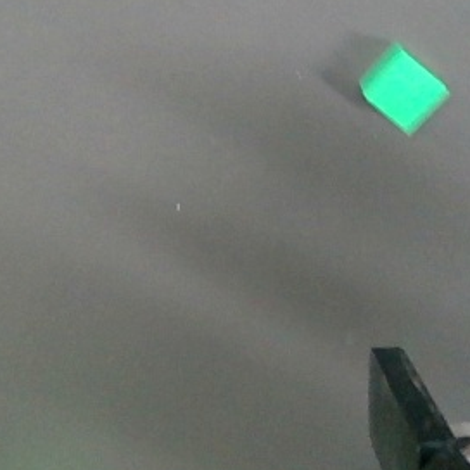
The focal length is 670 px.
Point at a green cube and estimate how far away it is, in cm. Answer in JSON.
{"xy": [400, 88], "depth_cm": 41.7}
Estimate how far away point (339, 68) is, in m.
0.434
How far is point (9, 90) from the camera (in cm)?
46.0
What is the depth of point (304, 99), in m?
0.443
